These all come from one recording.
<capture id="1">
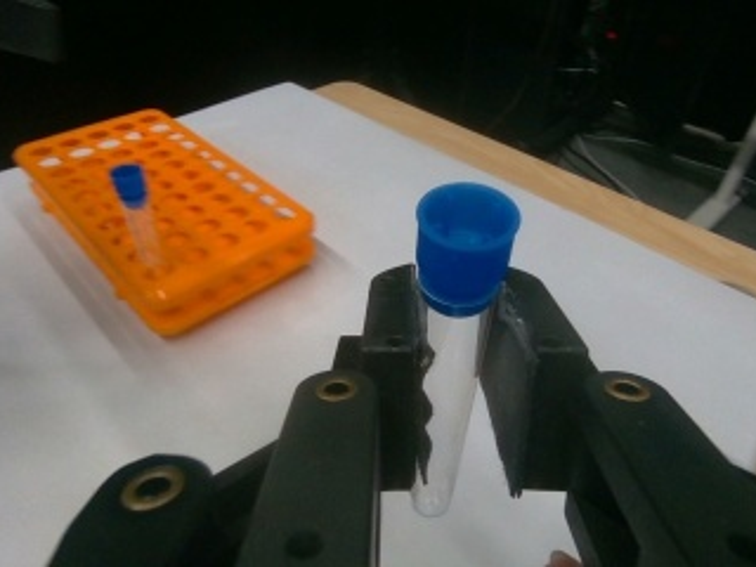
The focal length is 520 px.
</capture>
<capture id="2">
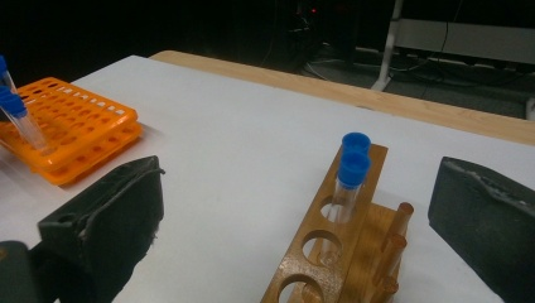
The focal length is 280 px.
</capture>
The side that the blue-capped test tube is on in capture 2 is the left.
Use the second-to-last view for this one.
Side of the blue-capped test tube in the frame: left.
